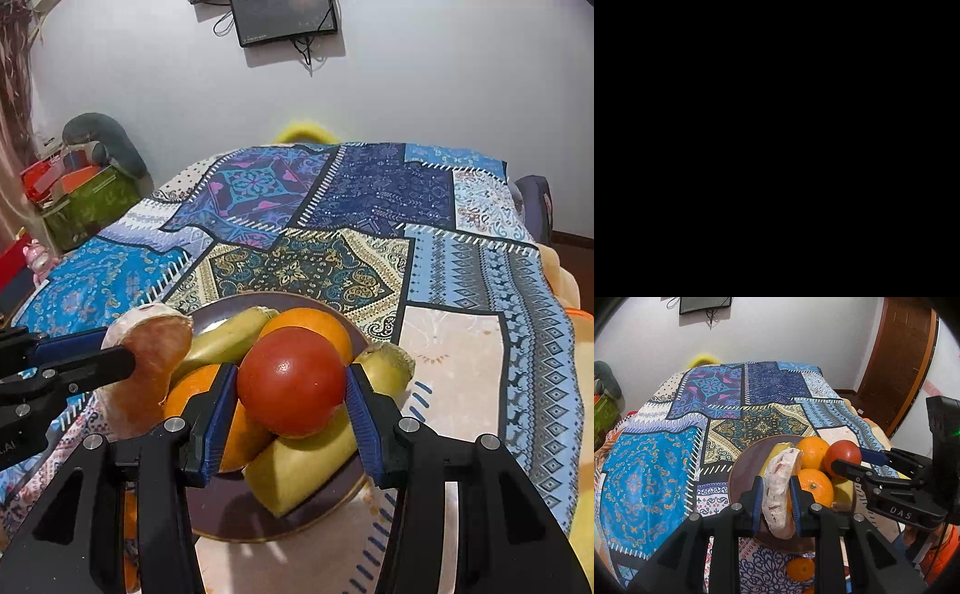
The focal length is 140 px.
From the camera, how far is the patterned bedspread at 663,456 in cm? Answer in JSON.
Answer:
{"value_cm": 18.7}
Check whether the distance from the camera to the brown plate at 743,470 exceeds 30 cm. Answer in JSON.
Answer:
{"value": false}
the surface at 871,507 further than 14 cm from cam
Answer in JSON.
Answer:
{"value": false}
